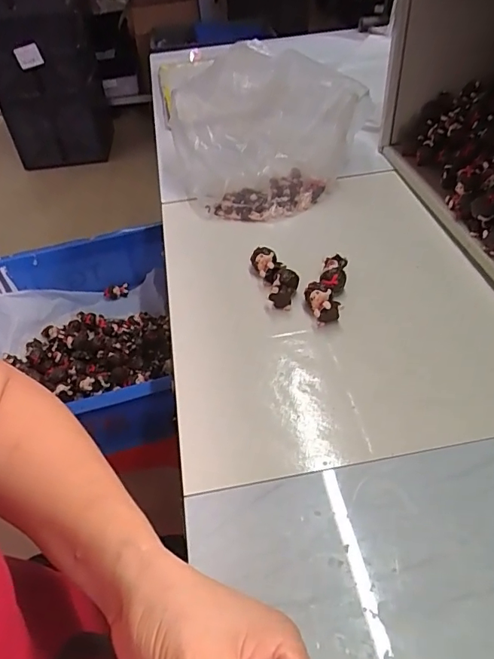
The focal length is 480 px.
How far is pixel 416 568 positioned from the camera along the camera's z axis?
11.25 inches

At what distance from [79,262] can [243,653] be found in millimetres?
814

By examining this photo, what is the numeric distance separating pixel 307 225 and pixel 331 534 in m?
0.37

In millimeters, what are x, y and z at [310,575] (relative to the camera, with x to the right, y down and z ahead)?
(38, 146, 286)

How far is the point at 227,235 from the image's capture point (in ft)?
1.80

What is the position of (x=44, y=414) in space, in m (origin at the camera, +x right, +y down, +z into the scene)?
(-0.140, 0.059, 0.332)

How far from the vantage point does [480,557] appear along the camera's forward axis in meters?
0.29

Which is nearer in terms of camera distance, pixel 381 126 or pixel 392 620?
pixel 392 620

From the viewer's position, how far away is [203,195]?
1.930 feet

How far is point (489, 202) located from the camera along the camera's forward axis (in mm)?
476

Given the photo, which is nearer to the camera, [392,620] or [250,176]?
[392,620]

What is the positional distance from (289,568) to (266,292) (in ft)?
0.86

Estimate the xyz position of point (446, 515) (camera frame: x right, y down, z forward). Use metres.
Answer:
(0.128, 0.119, 0.309)

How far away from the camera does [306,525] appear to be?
1.010 ft

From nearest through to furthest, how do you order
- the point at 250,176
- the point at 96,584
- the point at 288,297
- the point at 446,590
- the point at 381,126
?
1. the point at 96,584
2. the point at 446,590
3. the point at 288,297
4. the point at 250,176
5. the point at 381,126

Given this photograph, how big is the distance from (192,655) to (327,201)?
514 mm

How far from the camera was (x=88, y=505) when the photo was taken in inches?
10.74

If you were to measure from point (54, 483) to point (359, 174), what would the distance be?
0.54 m

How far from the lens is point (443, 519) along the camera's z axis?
30.7 centimetres

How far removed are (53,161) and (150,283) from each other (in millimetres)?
1804

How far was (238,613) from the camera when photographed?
0.22 meters

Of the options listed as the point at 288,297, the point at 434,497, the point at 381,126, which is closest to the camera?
the point at 434,497

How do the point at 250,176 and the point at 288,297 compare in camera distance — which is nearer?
the point at 288,297
